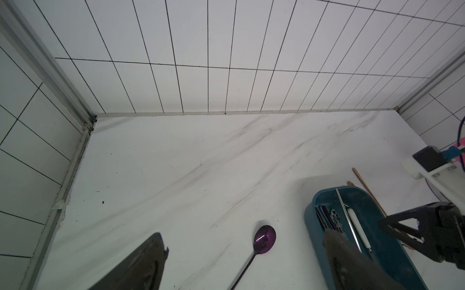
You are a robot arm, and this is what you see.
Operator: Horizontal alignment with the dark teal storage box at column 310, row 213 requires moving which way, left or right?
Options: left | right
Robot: right
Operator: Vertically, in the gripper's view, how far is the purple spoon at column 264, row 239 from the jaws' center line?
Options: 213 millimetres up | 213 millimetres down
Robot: 213 millimetres down
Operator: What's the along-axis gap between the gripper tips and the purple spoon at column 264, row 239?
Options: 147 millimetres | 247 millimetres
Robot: 147 millimetres
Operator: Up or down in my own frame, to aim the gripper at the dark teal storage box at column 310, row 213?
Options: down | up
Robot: down
